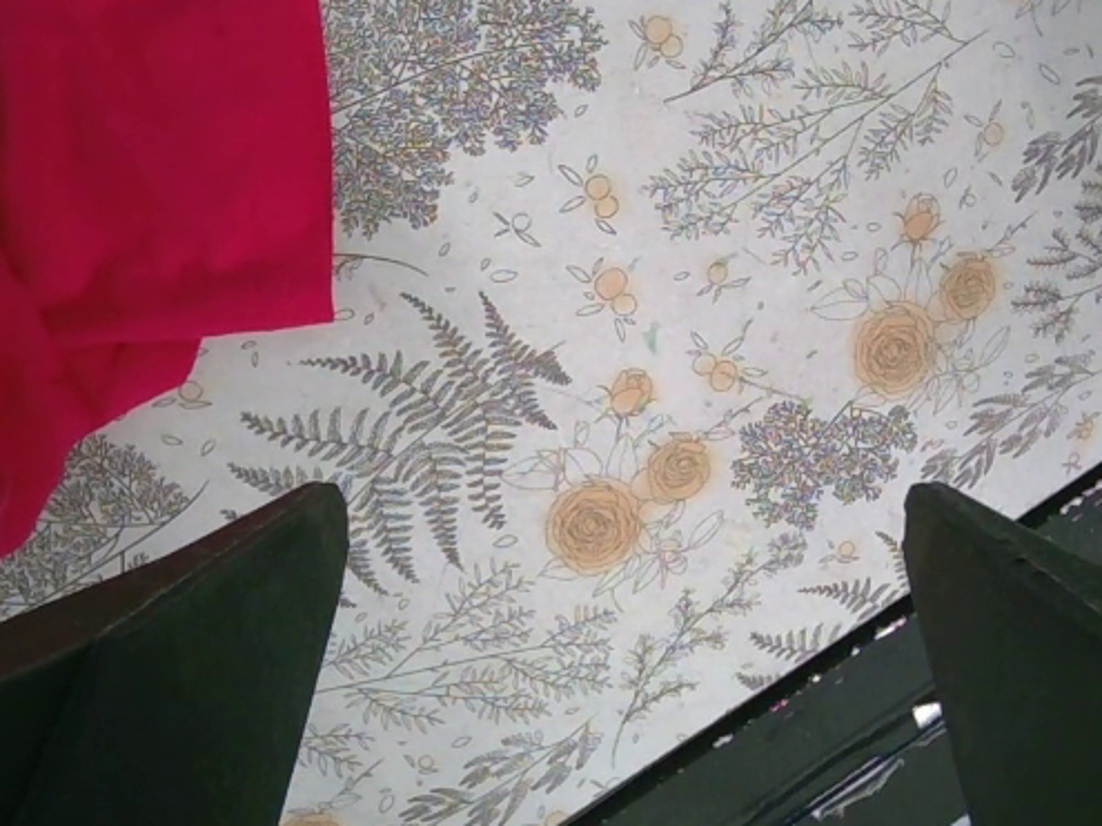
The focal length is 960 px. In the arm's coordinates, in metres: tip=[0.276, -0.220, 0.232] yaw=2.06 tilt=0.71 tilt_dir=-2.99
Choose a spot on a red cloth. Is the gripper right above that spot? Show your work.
Red cloth: pixel (12, 105)
Where the gripper would land: (470, 303)
Error right in the image ≈ -0.137 m
Error up in the image ≈ 0.067 m
Image right, in the arm's axes = (cos(yaw), sin(yaw)) = (cos(2.06), sin(2.06)) = (-0.470, 0.883)
Image up, in the arm's axes = (-sin(yaw), cos(yaw)) = (-0.883, -0.470)
Move = error right × image right + error up × image up = -0.137 × (-0.470, 0.883) + 0.067 × (-0.883, -0.470) = (0.005, -0.152) m
Goal = tip + move = (0.276, -0.220) + (0.005, -0.152) = (0.281, -0.372) m
Distance to move = √(0.005² + (-0.152)²) = 0.152 m
Lined up (within 0.02 m)? 0.152 ≥ 0.02, so no
